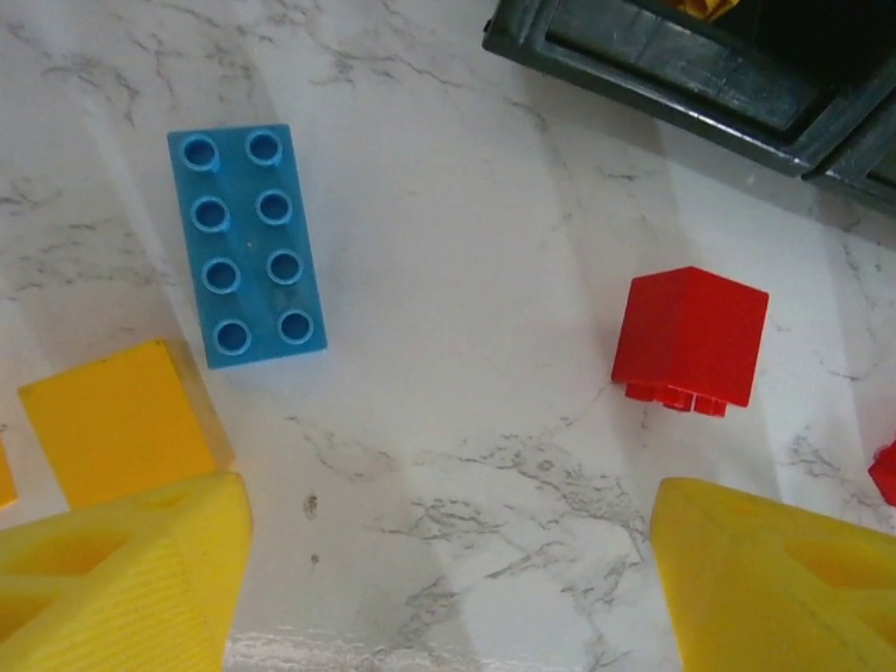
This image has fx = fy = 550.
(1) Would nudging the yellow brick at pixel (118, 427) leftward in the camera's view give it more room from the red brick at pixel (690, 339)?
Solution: yes
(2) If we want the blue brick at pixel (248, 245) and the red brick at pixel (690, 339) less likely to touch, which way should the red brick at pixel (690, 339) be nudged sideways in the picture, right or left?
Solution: right
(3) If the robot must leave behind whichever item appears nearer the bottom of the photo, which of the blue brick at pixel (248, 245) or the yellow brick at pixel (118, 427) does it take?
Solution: the blue brick
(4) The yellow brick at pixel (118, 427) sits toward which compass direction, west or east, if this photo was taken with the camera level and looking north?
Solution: west
